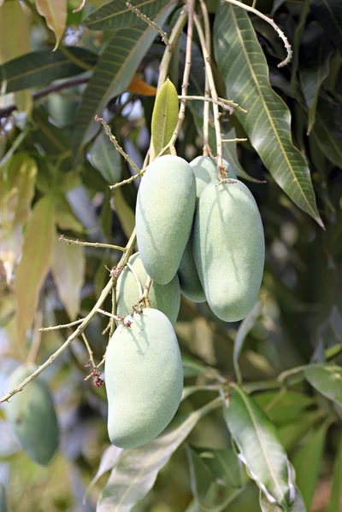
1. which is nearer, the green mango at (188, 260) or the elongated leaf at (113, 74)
Weighing the green mango at (188, 260) against the elongated leaf at (113, 74) for camera distance, the nearer is the green mango.
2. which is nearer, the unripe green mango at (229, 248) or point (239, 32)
Weighing the unripe green mango at (229, 248) against point (239, 32) for camera distance, the nearer is the unripe green mango at (229, 248).
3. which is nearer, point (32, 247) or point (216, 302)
Weighing point (32, 247) against point (216, 302) for camera distance, the nearer is point (216, 302).
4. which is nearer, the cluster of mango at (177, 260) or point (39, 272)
Weighing the cluster of mango at (177, 260) against point (39, 272) for camera distance, the nearer is the cluster of mango at (177, 260).
